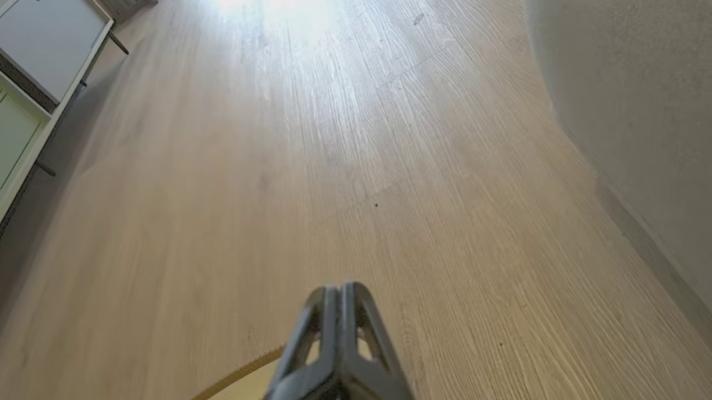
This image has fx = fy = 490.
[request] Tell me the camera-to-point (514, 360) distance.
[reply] Looks like 53.5 centimetres.
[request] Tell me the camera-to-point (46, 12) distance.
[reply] Looks like 205.8 centimetres.
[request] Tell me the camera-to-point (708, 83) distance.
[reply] Looks like 24.1 centimetres.
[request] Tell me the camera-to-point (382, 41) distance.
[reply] Looks like 117.3 centimetres.
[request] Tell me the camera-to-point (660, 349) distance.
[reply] Looks like 47.0 centimetres.
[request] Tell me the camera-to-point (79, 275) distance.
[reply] Looks like 125.3 centimetres.
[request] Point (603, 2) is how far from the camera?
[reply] Around 31.6 centimetres.
